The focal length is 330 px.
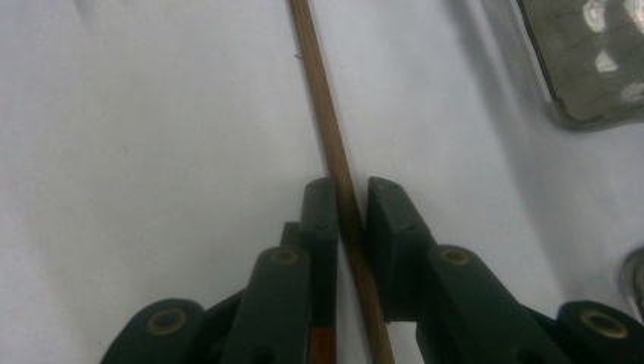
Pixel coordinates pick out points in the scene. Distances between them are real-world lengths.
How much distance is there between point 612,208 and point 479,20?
0.081m

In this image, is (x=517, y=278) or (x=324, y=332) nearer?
(x=324, y=332)

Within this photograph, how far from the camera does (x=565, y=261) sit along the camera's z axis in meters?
0.115

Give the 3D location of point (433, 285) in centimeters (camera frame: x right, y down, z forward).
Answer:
(2.1, 1.9, 6.1)

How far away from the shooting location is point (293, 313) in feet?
0.169

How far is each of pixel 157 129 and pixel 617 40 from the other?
133 mm

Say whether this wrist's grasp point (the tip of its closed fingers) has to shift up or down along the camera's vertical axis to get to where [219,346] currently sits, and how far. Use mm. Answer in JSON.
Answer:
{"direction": "down", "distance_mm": 20}

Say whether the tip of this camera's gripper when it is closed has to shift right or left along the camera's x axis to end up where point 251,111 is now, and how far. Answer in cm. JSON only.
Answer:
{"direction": "left", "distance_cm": 3.2}

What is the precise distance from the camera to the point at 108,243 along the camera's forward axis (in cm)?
10.7

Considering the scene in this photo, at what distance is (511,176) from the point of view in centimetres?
11.4

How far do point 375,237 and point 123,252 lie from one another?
0.082 meters

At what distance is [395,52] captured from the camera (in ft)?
0.364

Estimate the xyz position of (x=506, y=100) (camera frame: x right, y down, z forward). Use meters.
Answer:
(0.064, -0.028, 0.113)

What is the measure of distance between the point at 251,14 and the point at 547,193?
0.118 m

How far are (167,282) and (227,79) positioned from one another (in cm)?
7.0

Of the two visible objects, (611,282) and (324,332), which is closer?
(324,332)

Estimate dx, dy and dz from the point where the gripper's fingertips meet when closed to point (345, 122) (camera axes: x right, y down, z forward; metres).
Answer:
(-0.001, -0.029, -0.002)

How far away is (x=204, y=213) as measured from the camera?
10.8 cm

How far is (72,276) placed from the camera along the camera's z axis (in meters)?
0.106

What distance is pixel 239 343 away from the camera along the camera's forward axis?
46mm

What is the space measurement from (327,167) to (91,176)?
77mm

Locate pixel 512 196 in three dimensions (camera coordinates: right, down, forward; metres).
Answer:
(0.066, 0.005, 0.114)

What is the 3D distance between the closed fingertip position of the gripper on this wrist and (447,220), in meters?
0.034

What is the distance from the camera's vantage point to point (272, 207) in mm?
109
